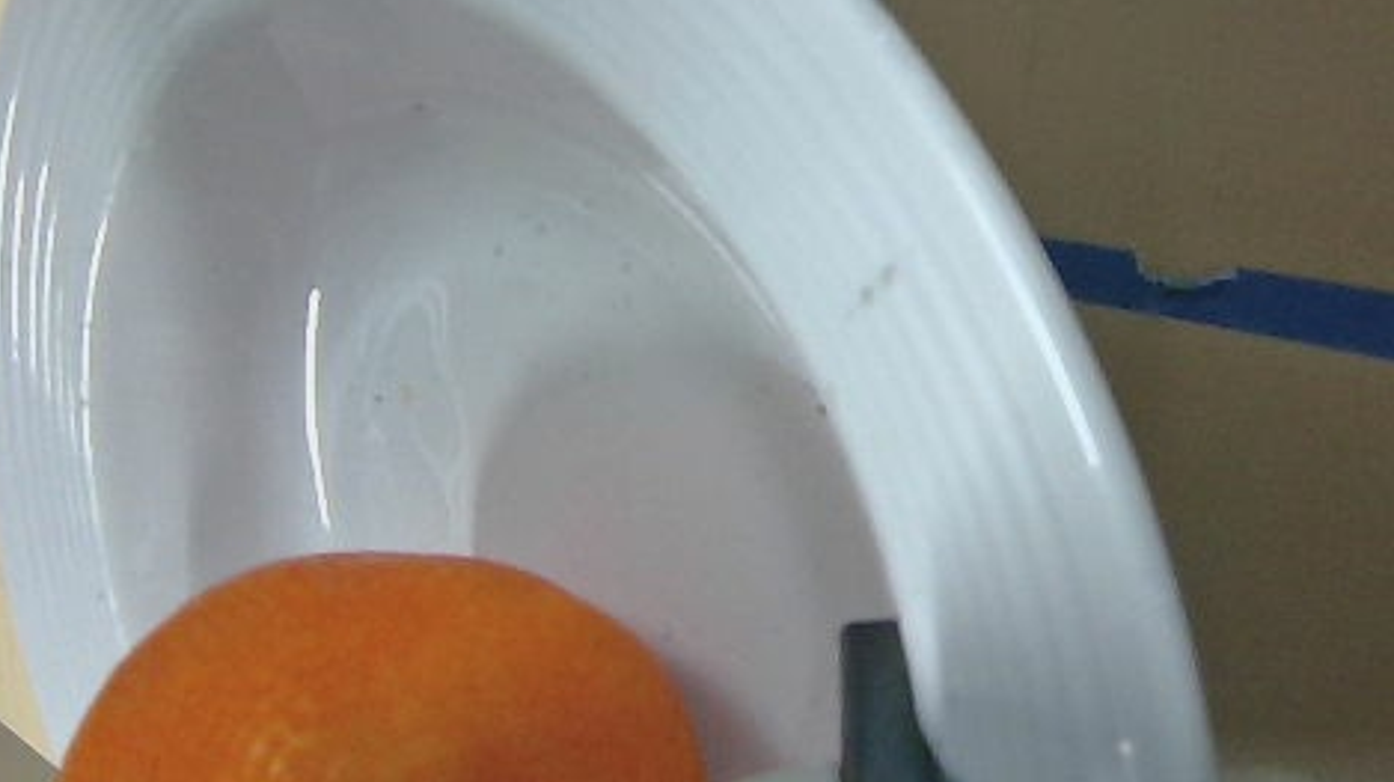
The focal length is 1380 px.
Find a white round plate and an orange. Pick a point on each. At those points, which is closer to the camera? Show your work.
White round plate: pixel (474, 182), depth ≈ 19.0 cm
Orange: pixel (346, 735), depth ≈ 15.1 cm
Depths: 15.1 < 19.0
Answer: orange
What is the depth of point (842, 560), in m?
0.17
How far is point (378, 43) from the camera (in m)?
0.17
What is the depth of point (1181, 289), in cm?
21.6
